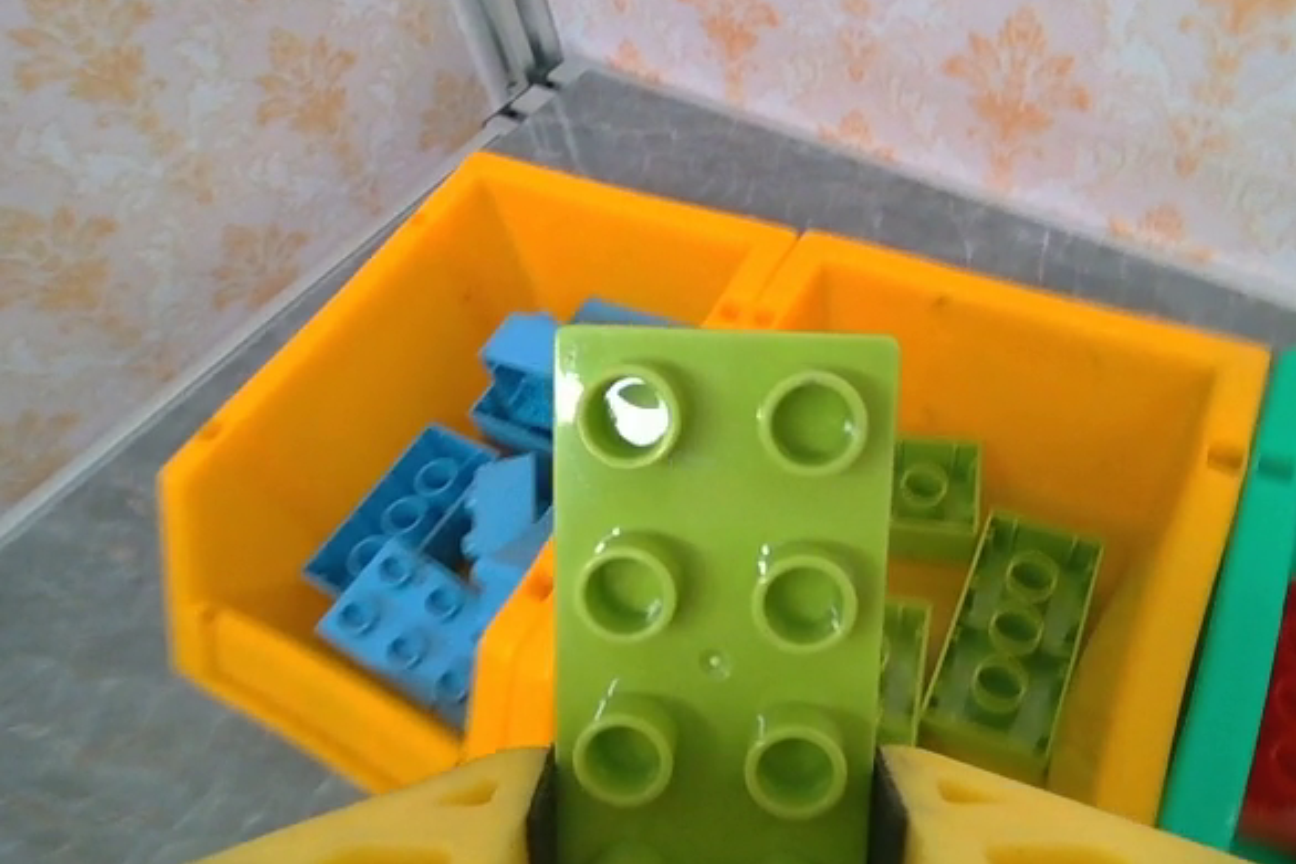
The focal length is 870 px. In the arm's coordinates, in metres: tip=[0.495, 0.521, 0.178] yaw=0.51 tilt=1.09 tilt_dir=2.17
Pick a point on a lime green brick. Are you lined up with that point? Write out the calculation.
Lime green brick: pixel (724, 458)
Where the gripper would land if lowered vertically: (720, 788)
Offset right in the picture: about 0.006 m
Offset up in the picture: about 0.022 m
Picture right, in the arm's axes = (cos(yaw), sin(yaw)) = (cos(0.51), sin(0.51)) = (0.873, 0.488)
Picture up, in the arm's axes = (-sin(yaw), cos(yaw)) = (-0.488, 0.873)
Move = offset right * picture right + offset up * picture up = 0.006 * (0.873, 0.488) + 0.022 * (-0.488, 0.873) = (-0.005, 0.022) m
New position = tip + move = (0.495, 0.521) + (-0.005, 0.022) = (0.490, 0.543) m
Length of the move = sqrt((-0.005)^2 + 0.022^2) = 0.023 m
Lined up (within 0.02 m)? 0.023 >= 0.02, so no
